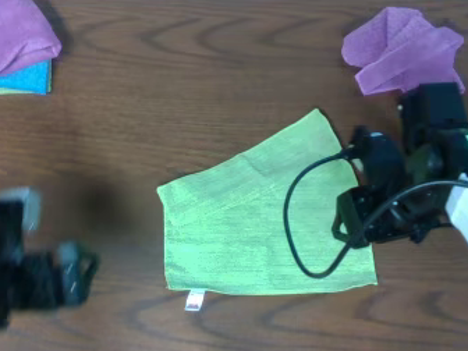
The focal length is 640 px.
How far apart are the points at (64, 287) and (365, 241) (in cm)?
33.0
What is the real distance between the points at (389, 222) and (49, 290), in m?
0.372
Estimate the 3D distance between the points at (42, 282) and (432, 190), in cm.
38.8
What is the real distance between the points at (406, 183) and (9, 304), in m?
0.420
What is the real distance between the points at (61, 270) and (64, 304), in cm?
3.6
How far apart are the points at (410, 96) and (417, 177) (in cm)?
11.1
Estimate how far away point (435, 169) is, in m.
0.559
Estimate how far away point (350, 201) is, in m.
0.716
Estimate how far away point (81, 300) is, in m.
0.664
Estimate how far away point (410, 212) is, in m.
0.663
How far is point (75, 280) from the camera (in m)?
0.657
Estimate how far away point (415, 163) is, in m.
0.589
